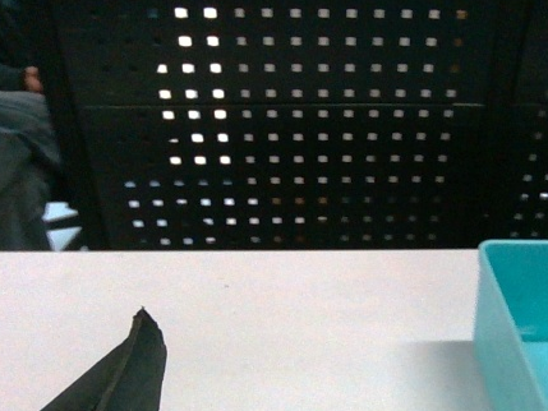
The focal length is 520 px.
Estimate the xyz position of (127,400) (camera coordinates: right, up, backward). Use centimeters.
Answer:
(-2.3, -3.0, -8.3)

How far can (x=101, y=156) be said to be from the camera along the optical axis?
0.79m

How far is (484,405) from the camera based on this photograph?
0.37 m

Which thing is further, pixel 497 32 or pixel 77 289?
pixel 497 32

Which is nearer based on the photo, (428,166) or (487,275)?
(487,275)

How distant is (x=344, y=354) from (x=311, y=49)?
43.6cm

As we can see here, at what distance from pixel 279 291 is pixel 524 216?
0.52 metres

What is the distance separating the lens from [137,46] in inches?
28.03

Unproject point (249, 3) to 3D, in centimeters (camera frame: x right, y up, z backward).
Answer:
(-2.9, 25.8, -67.8)

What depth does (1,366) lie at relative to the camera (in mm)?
446

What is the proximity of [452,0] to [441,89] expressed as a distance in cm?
12.0

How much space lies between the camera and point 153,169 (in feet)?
2.61

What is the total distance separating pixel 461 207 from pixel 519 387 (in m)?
0.55

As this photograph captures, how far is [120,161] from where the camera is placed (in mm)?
791

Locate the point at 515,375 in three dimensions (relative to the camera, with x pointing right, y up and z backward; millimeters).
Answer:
(147, -105, -297)

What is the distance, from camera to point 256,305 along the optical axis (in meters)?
0.49

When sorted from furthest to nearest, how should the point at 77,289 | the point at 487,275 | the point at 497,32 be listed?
1. the point at 497,32
2. the point at 77,289
3. the point at 487,275

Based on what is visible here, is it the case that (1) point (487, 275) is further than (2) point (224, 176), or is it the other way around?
(2) point (224, 176)

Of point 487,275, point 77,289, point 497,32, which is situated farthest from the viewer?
point 497,32

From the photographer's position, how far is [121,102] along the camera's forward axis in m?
0.75

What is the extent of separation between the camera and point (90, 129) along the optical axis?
77.0cm

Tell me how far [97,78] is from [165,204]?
0.667ft

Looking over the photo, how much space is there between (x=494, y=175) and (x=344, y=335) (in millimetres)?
472
